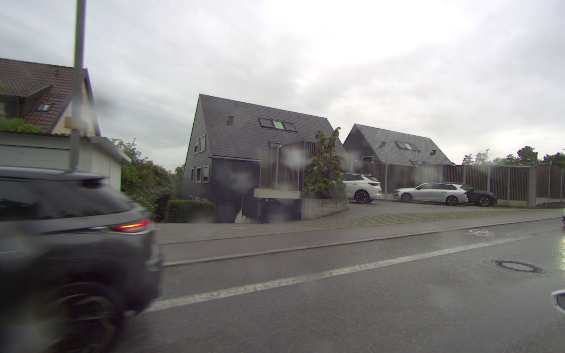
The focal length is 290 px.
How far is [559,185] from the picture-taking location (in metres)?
24.6

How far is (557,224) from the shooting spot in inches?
412

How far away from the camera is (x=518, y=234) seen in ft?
27.1

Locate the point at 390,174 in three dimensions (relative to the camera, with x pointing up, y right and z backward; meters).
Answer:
(0.31, 8.29, -22.79)

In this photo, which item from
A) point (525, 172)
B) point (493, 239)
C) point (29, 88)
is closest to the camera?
point (493, 239)

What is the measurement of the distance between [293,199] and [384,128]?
32.7m

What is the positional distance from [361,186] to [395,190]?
621 cm

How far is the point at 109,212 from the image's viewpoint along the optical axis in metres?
2.34

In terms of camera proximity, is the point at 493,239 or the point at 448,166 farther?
the point at 448,166

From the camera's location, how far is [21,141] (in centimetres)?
786

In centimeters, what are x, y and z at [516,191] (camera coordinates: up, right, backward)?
(-95, 1787, -2236)

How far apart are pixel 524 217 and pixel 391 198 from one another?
931cm

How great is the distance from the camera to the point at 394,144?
39.3 m

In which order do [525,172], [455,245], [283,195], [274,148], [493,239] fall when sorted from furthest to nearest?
[525,172], [274,148], [283,195], [493,239], [455,245]

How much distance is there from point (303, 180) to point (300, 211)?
4.46 feet

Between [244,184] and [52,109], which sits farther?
[244,184]

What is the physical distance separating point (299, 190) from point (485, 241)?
741 centimetres

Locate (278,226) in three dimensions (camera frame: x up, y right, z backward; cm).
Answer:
(-136, -18, -849)

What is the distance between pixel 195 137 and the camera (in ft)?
94.3

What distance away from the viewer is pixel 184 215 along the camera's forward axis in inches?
103

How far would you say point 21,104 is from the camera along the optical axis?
636 inches

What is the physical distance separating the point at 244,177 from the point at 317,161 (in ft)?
43.7

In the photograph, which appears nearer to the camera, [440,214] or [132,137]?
[440,214]
